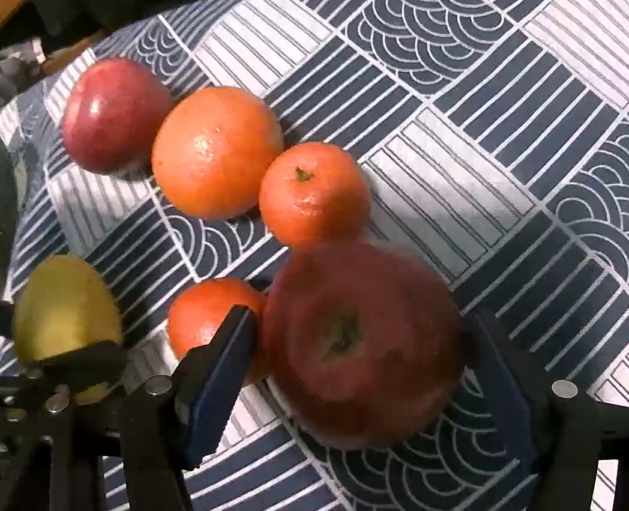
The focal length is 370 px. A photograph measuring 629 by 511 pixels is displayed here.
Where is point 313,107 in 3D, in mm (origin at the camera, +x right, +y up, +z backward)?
(-2, 78, -186)

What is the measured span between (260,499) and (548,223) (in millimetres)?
173

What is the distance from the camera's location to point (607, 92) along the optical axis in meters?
0.129

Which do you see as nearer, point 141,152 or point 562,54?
point 562,54

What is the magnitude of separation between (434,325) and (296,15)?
197 millimetres

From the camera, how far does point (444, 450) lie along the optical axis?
12.4cm

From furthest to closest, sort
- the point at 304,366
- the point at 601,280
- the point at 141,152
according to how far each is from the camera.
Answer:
the point at 141,152
the point at 601,280
the point at 304,366

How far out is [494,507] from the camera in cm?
10.7

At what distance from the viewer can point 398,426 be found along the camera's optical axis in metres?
0.091

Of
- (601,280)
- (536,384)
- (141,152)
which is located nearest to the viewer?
(536,384)

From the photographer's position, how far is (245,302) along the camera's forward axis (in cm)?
13.5

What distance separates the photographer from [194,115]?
0.472 ft

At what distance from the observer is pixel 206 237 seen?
189 millimetres

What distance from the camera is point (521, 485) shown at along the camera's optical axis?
0.107 metres

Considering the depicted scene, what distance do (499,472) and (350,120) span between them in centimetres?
17.5

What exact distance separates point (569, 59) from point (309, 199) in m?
0.154

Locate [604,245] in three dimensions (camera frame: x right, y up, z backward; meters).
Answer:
(0.120, 0.001, -0.121)

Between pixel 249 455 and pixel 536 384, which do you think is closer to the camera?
pixel 536 384

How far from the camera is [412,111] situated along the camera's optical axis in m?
0.166

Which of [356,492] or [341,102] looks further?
[341,102]

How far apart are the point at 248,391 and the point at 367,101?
0.152 m

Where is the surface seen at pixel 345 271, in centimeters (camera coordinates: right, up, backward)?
(0.8, -0.4, -9.7)

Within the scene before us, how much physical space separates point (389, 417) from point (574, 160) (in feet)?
0.449
